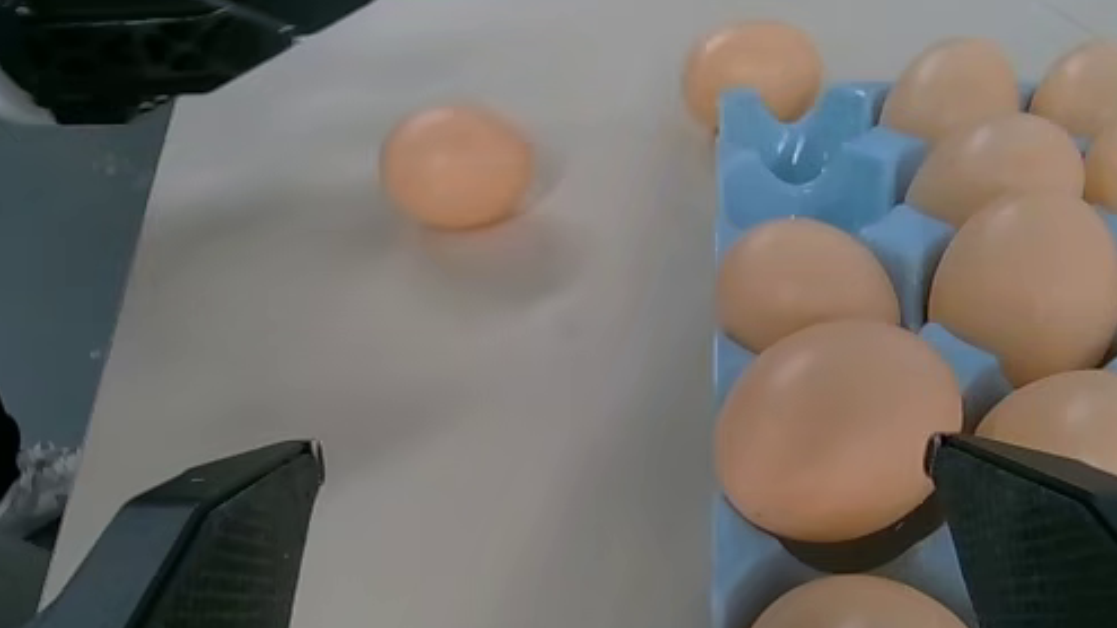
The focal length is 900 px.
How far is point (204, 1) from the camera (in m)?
0.251
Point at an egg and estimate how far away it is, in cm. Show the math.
Location: (1027, 288)
Opposite edges: (962, 225), (1111, 342)
Span in pixels = √((1111 - 962)² + (342 - 225)²) = 189 px
Real span ≈ 4.3 cm
Distance = focal length · real span / span in pixels = 900 · 4.3 / 189 = 20.5 cm
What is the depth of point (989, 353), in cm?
19.5
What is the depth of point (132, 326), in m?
0.287
